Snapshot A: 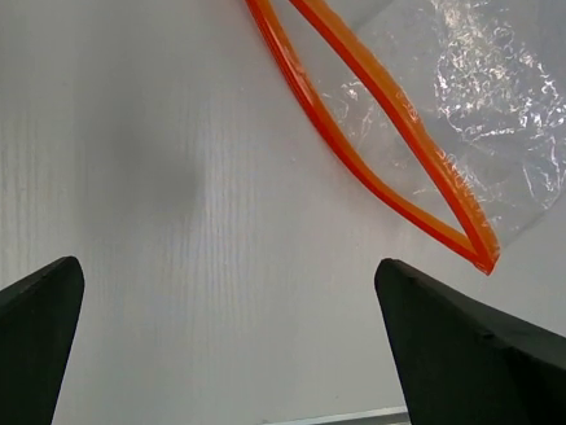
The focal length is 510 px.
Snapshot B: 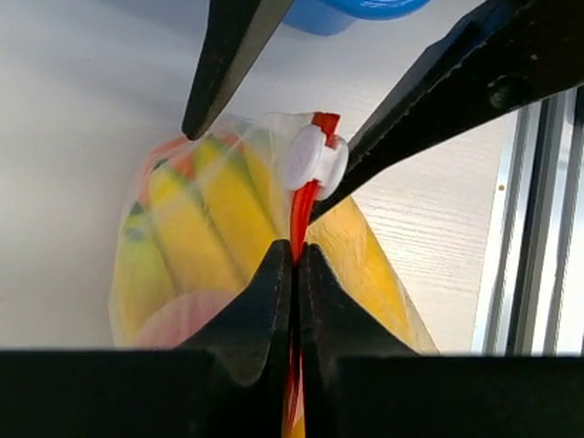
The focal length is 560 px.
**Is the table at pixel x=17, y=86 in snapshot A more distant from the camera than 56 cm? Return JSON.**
{"result": false}

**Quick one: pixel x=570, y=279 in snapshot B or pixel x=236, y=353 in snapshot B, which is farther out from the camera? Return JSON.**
{"result": "pixel x=570, y=279 in snapshot B"}

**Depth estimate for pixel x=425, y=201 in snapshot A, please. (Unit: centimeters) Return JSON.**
{"result_cm": 32.0}

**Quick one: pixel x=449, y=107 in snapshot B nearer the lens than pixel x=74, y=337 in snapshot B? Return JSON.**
{"result": true}

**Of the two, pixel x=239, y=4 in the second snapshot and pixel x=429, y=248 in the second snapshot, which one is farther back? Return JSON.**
{"result": "pixel x=429, y=248 in the second snapshot"}

